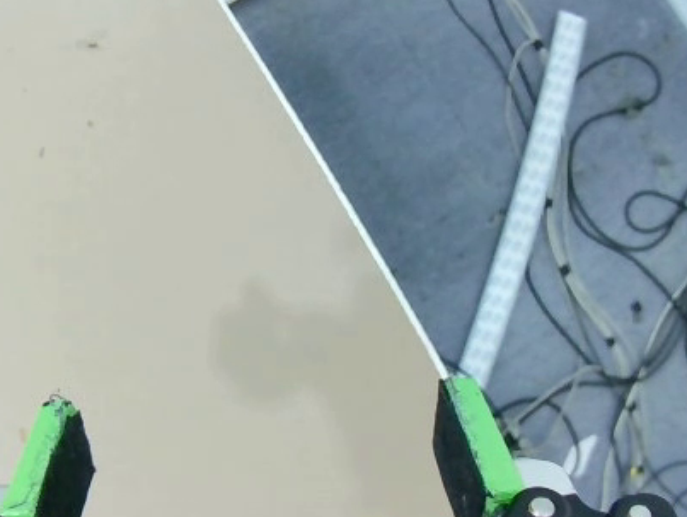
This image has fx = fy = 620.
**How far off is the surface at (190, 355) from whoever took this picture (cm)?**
Roughly 31.0 centimeters from the viewpoint.

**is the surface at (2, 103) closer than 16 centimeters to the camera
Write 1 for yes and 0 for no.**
0

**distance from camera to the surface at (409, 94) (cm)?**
I'd say 103.4 centimeters.

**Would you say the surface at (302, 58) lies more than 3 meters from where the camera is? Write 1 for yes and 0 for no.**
0

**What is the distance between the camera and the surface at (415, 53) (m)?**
1.039 meters from the camera.

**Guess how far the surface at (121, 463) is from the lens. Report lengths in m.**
0.303 meters or so.

